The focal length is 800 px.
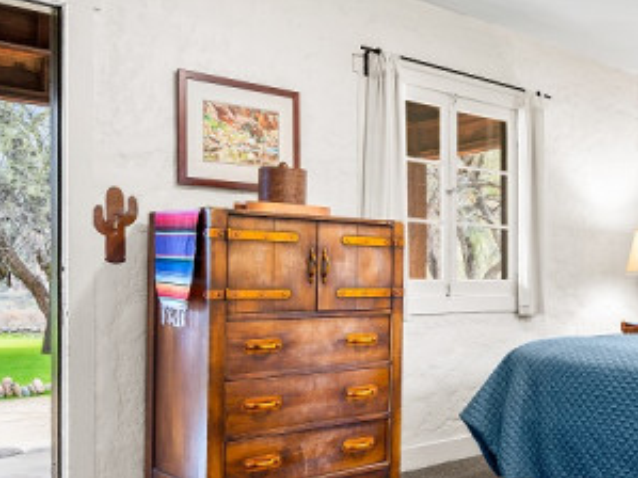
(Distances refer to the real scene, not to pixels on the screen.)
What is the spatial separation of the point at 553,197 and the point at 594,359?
201 centimetres

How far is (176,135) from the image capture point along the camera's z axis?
12.2 ft

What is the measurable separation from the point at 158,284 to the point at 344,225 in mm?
767

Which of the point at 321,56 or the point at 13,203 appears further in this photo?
the point at 13,203

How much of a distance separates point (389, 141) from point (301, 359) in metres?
1.47

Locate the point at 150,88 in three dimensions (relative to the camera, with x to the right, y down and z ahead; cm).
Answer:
(-65, -61, 369)

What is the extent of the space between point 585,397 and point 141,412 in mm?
1850

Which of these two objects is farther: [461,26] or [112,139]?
[461,26]

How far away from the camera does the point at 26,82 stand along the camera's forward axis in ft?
19.3

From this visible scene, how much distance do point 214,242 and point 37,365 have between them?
5.86 m

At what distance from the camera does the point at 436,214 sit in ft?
15.0

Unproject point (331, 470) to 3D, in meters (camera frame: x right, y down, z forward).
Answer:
(0.06, 0.96, 3.34)

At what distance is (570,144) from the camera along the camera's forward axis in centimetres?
517

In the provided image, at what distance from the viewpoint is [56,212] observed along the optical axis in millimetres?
3517

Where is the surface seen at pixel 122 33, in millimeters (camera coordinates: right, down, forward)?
(-736, -812, 3641)

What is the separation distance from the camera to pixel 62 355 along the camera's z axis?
3434mm

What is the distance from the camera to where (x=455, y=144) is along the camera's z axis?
184 inches

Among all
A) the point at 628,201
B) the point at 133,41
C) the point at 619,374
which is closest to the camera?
the point at 619,374

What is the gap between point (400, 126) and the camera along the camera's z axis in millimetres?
4341

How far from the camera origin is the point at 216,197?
3.86 m

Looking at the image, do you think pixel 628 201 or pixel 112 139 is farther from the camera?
pixel 628 201

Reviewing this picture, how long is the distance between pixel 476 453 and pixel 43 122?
5.07 m

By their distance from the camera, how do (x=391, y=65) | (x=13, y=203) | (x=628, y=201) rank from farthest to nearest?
(x=13, y=203), (x=628, y=201), (x=391, y=65)
